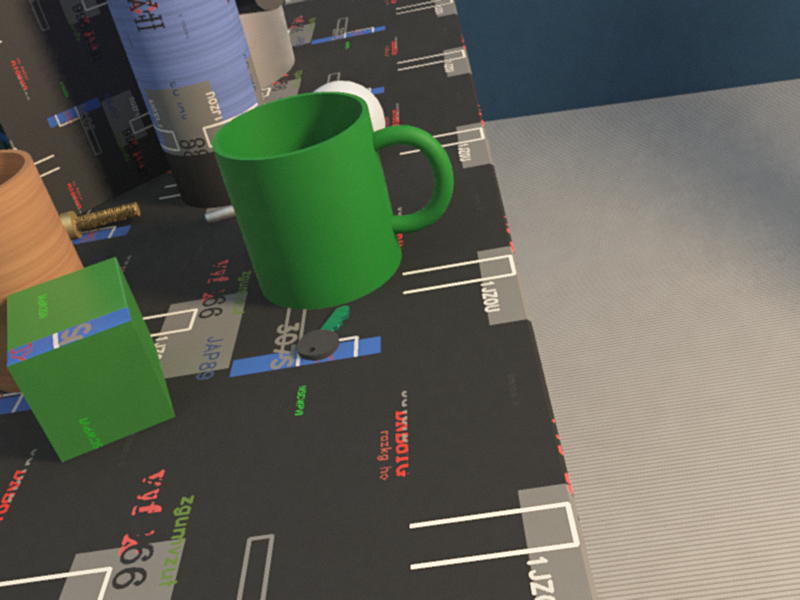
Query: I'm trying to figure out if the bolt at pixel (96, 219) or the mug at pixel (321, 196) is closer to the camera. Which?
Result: Going with the mug.
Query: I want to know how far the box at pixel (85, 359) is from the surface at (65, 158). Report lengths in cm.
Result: approx 27.8 cm
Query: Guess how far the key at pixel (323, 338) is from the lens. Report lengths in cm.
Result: Maybe 42.0 cm.
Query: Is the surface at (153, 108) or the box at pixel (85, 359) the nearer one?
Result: That would be the box at pixel (85, 359).
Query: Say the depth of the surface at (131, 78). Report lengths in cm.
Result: The surface at (131, 78) sits about 60.7 cm away.
